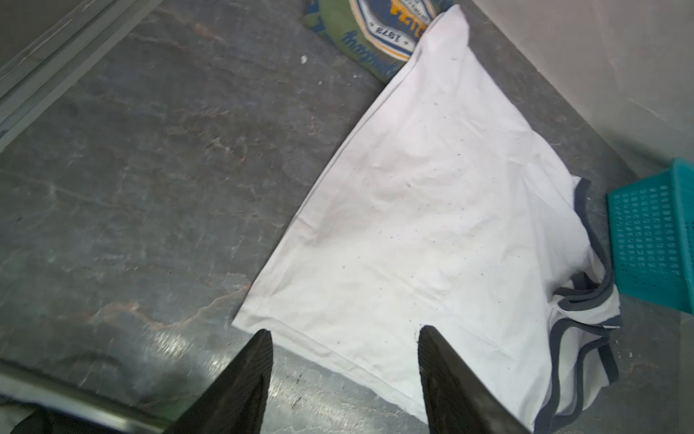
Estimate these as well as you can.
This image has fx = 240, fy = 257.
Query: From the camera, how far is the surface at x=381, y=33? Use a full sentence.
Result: From the lens, the surface at x=381, y=33 is about 0.346 m away.
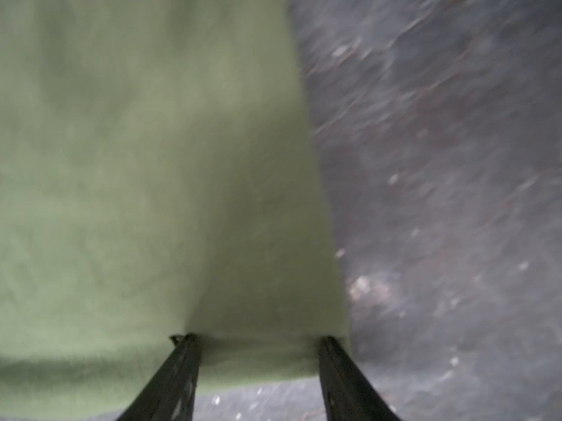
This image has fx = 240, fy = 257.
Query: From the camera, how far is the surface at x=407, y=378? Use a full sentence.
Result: From the lens, the surface at x=407, y=378 is about 0.101 m away.
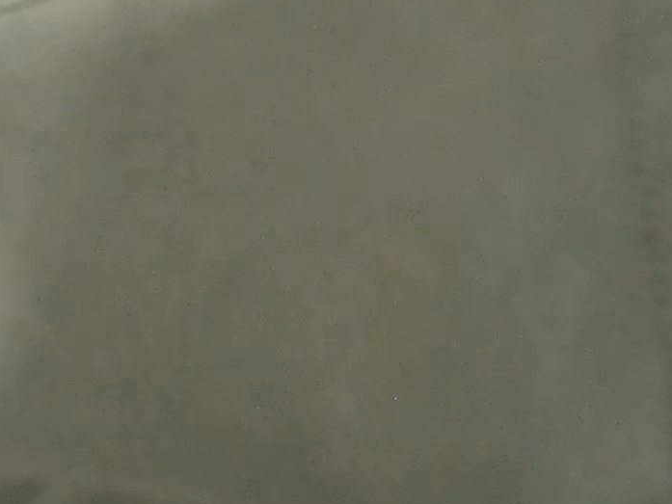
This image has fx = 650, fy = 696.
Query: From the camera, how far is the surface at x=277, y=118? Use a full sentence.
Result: From the lens, the surface at x=277, y=118 is about 0.089 m away.
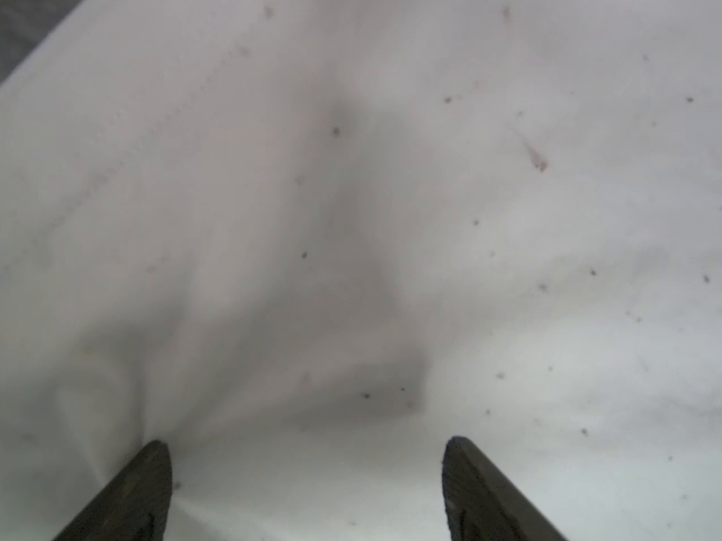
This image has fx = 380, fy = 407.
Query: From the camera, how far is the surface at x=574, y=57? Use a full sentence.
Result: From the lens, the surface at x=574, y=57 is about 0.106 m away.
